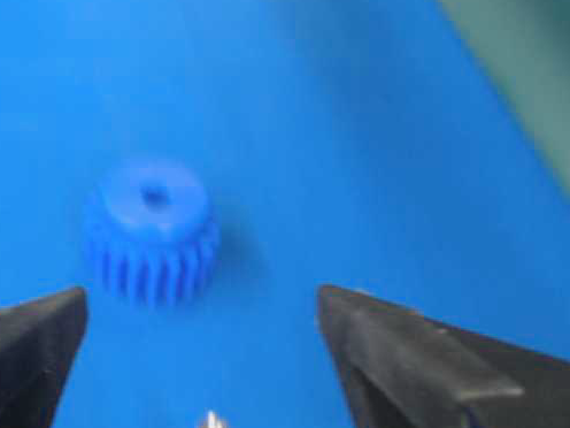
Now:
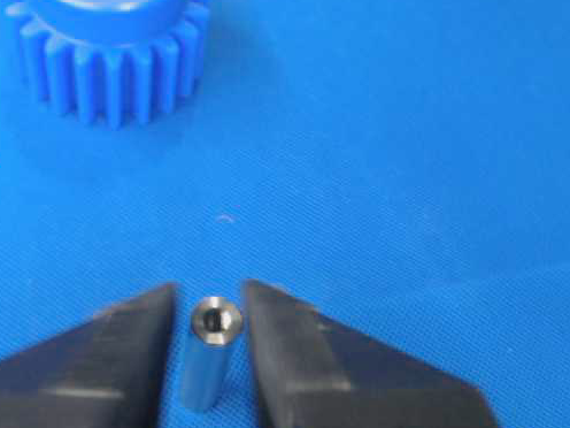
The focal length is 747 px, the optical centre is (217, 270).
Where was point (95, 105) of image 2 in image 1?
[139, 288]
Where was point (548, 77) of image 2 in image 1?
[463, 283]
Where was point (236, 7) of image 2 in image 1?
[240, 222]
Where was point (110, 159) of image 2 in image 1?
[147, 326]
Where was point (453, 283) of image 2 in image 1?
out of view
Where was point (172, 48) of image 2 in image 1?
[194, 254]
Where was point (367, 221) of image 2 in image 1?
[324, 379]
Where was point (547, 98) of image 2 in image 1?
[461, 298]
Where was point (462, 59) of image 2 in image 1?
[401, 266]
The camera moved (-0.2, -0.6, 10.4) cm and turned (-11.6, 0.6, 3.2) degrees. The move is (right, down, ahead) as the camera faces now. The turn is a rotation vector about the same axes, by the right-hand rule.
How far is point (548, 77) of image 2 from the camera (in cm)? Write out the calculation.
In image 1: (463, 283)
Lens distortion: small
Without the rotation = (463, 283) rotated by (11.6, -0.6, -3.2) degrees = (455, 117)
Parallax in x = 455 - 548 = -93 px
Pixels from centre = 455 - 217 = 238 px
Depth = (focal length × move right - pixels from centre × move ahead) / parallax = (747 × (-0.2) - 238 × 10.4) / (-93) = (-149.4 - 2475.2) / (-93) = -2624.6 / (-93) = 28.2 cm
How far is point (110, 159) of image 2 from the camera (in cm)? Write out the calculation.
In image 1: (147, 326)
Lens distortion: small
Without the rotation = (147, 326) rotated by (11.6, -0.6, -3.2) degrees = (138, 178)
Parallax in x = 138 - 110 = 28 px
Pixels from centre = 138 - 217 = -79 px
Depth = (focal length × move right - pixels from centre × move ahead) / parallax = (747 × (-0.2) - (-79) × 10.4) / 28 = (-149.4 - (-821.6)) / 28 = 672.2 / 28 = 24.0 cm
